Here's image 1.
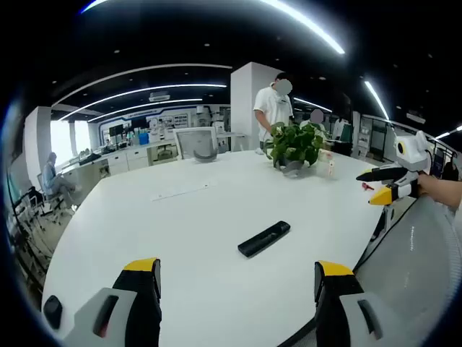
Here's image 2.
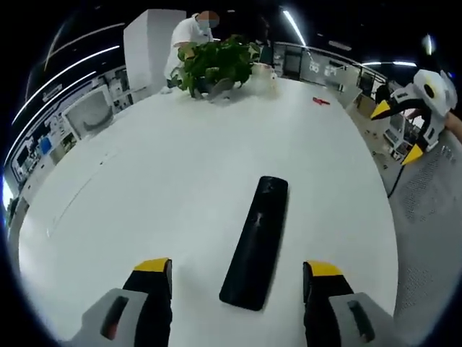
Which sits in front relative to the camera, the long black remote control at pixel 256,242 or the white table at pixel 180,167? the long black remote control
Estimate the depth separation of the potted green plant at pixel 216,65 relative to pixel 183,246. 288 millimeters
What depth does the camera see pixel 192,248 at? 144 millimeters
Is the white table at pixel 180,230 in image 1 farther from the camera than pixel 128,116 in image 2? nope
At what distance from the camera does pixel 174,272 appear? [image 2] 125 millimeters
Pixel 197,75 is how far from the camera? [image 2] 447 millimeters
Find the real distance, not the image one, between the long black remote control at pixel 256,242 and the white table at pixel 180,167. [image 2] 168 millimeters
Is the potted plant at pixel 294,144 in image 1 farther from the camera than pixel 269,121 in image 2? yep
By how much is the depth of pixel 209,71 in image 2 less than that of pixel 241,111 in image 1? 2585 millimeters
